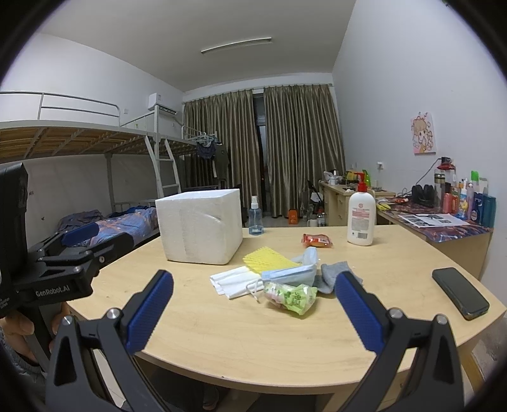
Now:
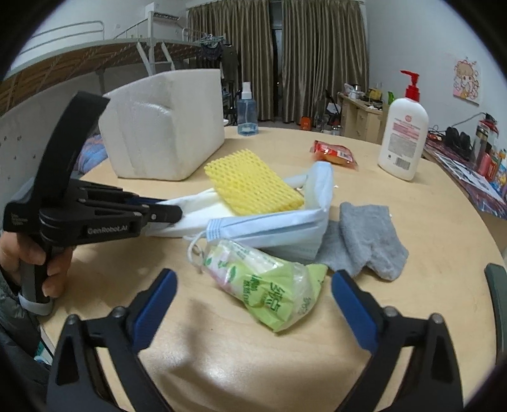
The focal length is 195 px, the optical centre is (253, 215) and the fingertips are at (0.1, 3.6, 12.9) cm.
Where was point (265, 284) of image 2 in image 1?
[293, 293]
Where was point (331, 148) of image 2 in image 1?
[314, 237]
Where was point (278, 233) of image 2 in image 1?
[295, 275]
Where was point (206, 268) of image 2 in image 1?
[265, 294]
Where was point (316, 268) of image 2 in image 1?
[313, 288]
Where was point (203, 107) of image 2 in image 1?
[234, 217]
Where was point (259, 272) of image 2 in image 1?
[289, 290]
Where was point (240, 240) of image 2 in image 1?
[279, 279]
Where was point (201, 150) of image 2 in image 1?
[233, 246]
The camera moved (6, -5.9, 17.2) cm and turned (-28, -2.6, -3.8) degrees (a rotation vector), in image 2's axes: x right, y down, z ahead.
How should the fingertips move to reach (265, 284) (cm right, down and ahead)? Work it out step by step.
Same point in image 1: (293, 293)
Lens distortion: too large to triangulate
Estimated depth ≈ 10.8 cm
Right of the camera ≈ 0.7 cm
Down from the camera ≈ 4.0 cm
From the fingertips = (right, down, depth) - fingertips = (0.7, 4.0, 10.8) - (0.1, 3.6, 12.9) = (0.6, 0.4, -2.1) cm
Would the fingertips close on that exact spot? yes
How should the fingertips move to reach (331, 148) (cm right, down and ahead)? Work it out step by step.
Same point in image 1: (314, 237)
Lens distortion: too large to triangulate
Estimated depth ≈ 29.4 cm
Right of the camera ≈ 13.0 cm
Down from the camera ≈ -11.3 cm
From the fingertips = (right, down, depth) - fingertips = (13.0, -11.3, 29.4) - (0.1, 3.6, 12.9) = (12.9, -14.9, 16.5) cm
Would the fingertips close on that exact spot? no
